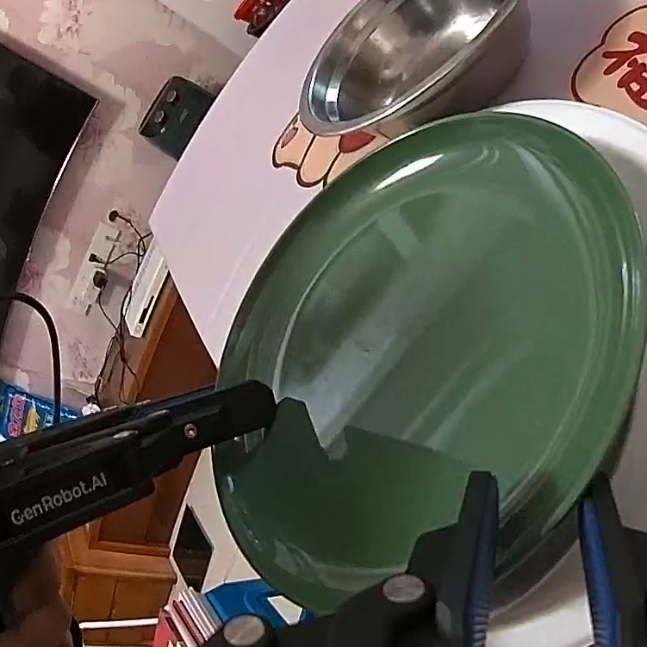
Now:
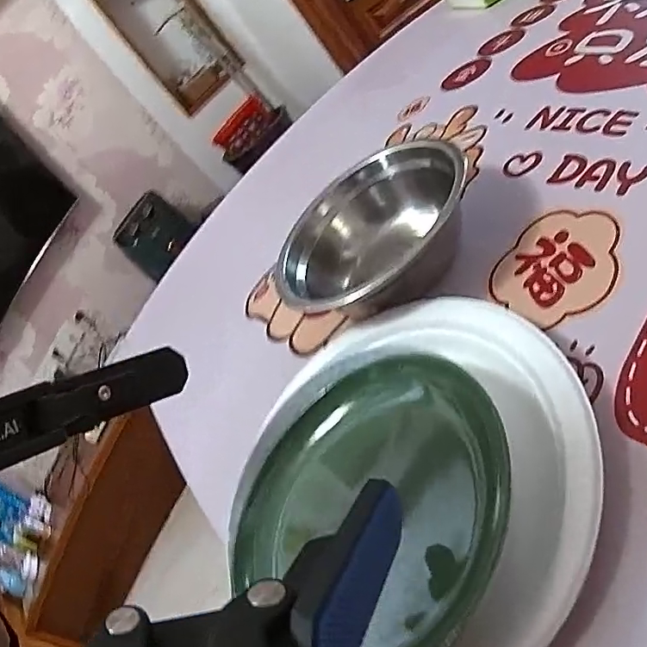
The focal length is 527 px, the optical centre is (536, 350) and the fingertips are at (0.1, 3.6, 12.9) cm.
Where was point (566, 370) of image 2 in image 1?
out of view
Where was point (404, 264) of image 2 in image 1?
[462, 60]
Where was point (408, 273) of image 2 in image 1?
[467, 73]
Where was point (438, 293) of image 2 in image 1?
[506, 99]
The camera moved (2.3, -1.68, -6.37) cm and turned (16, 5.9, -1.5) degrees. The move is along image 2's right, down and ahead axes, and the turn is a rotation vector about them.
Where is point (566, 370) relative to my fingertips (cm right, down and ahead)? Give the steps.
Match in image 1: out of view, so can't triangulate
Estimated depth ≈ 24.0 cm
Right of the camera = (x - centre x) * depth / focal length = (566 - 536) * 24.0 / 527 = 1.4 cm
Down from the camera = (y - centre y) * depth / focal length = (370 - 350) * 24.0 / 527 = 0.9 cm
From the fingertips = (right, down, depth) - fingertips = (1.4, 0.9, 24.0) - (0.1, 3.6, 12.9) = (1.3, -2.7, 11.1) cm
Between the fingers? no
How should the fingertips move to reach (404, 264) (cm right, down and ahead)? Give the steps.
Match in image 1: (462, 60)
Lens distortion: too large to triangulate
Estimated depth ≈ 27.9 cm
Right of the camera ≈ -7.2 cm
Down from the camera ≈ -4.7 cm
From the fingertips = (right, down, depth) - fingertips = (-7.2, -4.7, 27.9) - (0.1, 3.6, 12.9) = (-7.3, -8.3, 15.0) cm
Between the fingers? no
